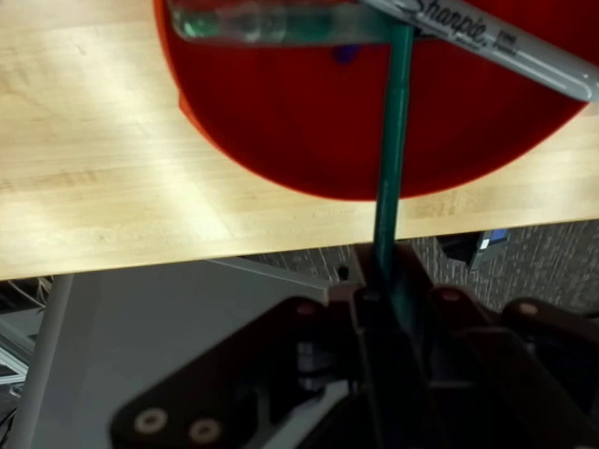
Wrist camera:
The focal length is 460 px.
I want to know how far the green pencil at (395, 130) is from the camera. 0.136 m.
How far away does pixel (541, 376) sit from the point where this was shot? 0.088 m.
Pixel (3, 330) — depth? 1.841 m.
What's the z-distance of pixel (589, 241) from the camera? 2.205 m.
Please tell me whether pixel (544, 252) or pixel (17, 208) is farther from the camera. Pixel (544, 252).
